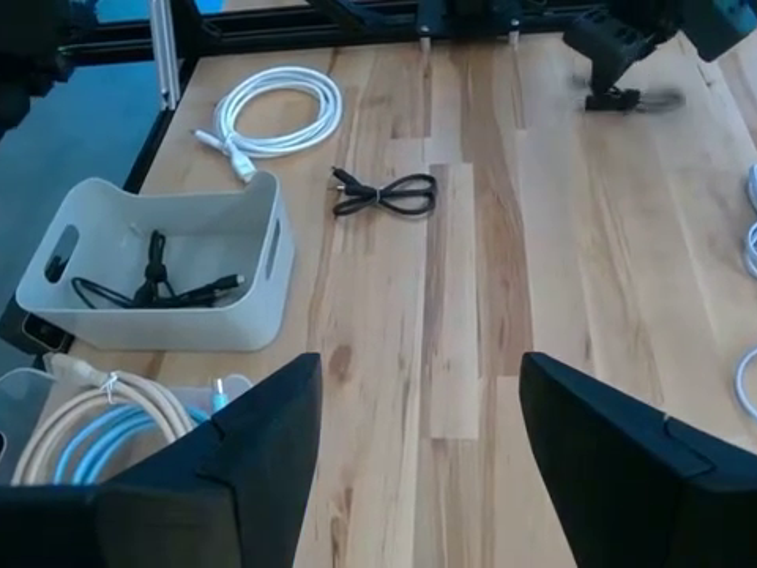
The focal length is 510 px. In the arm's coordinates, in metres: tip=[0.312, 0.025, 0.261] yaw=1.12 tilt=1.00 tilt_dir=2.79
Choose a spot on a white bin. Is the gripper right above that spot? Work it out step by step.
White bin: pixel (224, 229)
Going straight down, the gripper lands at: (460, 565)
Gap right in the image ≈ -0.198 m
Gap up in the image ≈ 0.286 m
Image right, in the arm's axes = (cos(yaw), sin(yaw)) = (cos(1.12), sin(1.12)) = (0.436, 0.900)
Image up, in the arm's axes = (-sin(yaw), cos(yaw)) = (-0.900, 0.436)
Move = gap right * image right + gap up * image up = -0.198 * (0.436, 0.900) + 0.286 * (-0.900, 0.436) = (-0.344, -0.054) m
New position = tip + move = (0.312, 0.025) + (-0.344, -0.054) = (-0.032, -0.029) m
Length of the move = sqrt((-0.344)^2 + (-0.054)^2) = 0.348 m
Lined up (within 0.02 m)? 0.348 >= 0.02, so no
